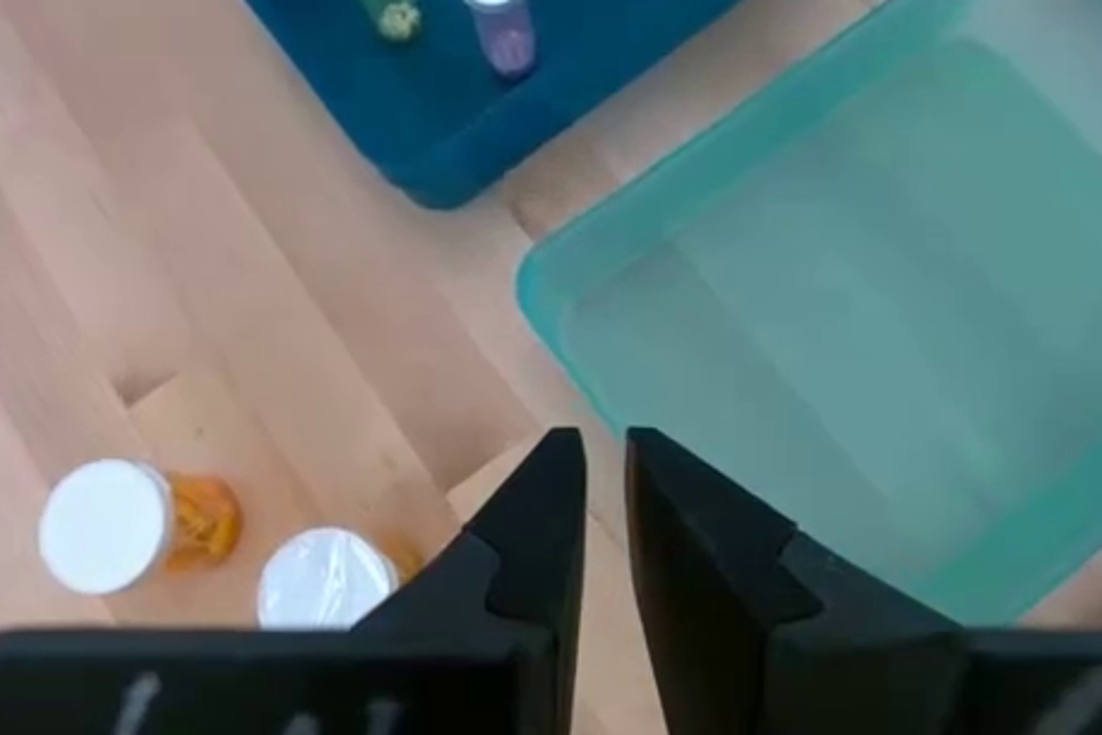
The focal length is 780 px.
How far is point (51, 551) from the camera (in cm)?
25.6
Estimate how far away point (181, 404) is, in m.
0.333
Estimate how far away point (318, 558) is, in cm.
24.8
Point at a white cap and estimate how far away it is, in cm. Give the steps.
Pixel: (106, 515)
Endpoints: (105, 459), (105, 592)
Apparent size = 592 - 459 = 133 px
True size ~ 4.3 cm
Distance = focal length * true size / apparent size = 780 * 4.3 / 133 = 25.2 cm
